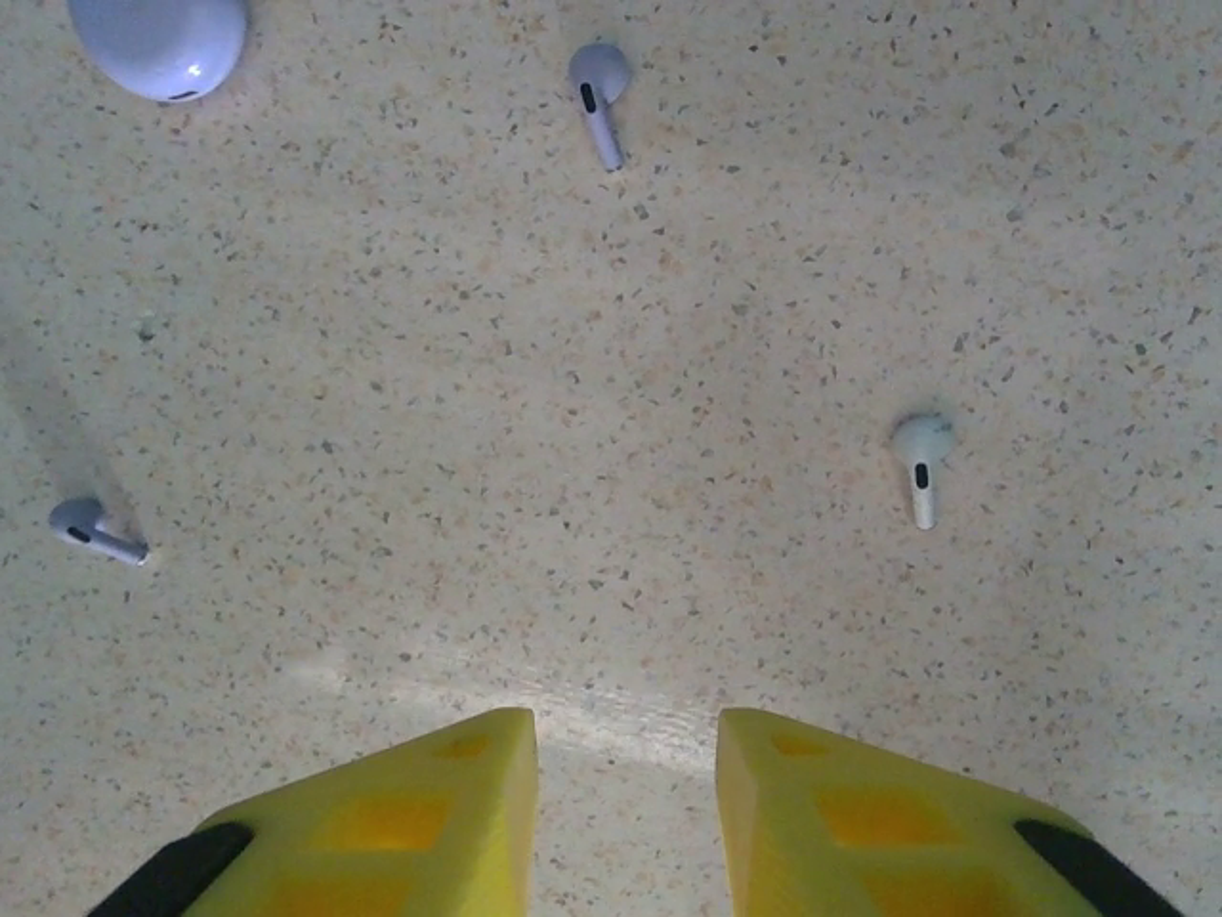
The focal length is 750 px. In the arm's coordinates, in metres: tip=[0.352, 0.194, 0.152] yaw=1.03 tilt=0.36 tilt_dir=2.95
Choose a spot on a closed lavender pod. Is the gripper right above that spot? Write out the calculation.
Closed lavender pod: at (163, 39)
Spot straight below the gripper: (680, 523)
Offset right in the image ≈ -0.145 m
Offset up in the image ≈ 0.142 m
Image right, in the arm's axes = (cos(yaw), sin(yaw)) = (cos(1.03), sin(1.03)) = (0.515, 0.857)
Image up, in the arm's axes = (-sin(yaw), cos(yaw)) = (-0.857, 0.515)
Move = offset right × image right + offset up × image up = -0.145 × (0.515, 0.857) + 0.142 × (-0.857, 0.515) = (-0.196, -0.051) m
Target = tip + move = (0.352, 0.194) + (-0.196, -0.051) = (0.156, 0.143) m
Length of the move = √((-0.196)² + (-0.051)²) = 0.203 m
Lined up (within 0.02 m)? 0.203 ≥ 0.02, so no
